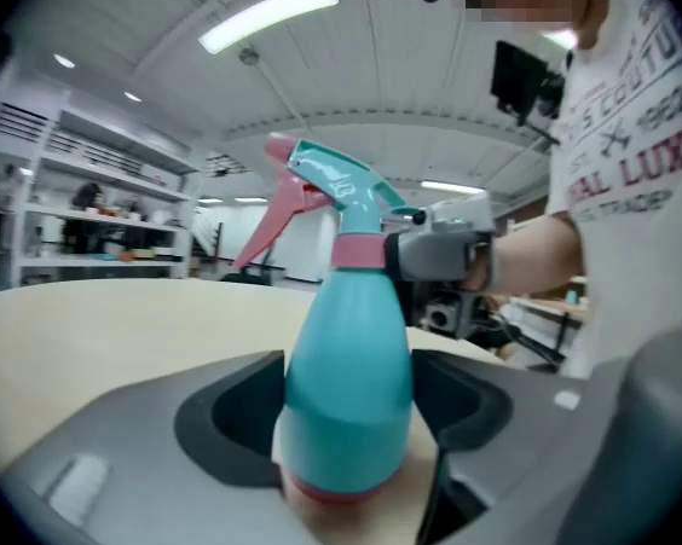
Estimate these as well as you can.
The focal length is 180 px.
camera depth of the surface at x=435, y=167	3.0 m.
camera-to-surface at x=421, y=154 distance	2.7 m.
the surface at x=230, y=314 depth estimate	0.4 m.
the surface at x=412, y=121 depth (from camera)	1.8 m.
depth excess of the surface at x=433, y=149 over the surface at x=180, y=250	0.4 m.
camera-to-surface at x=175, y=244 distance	2.1 m.
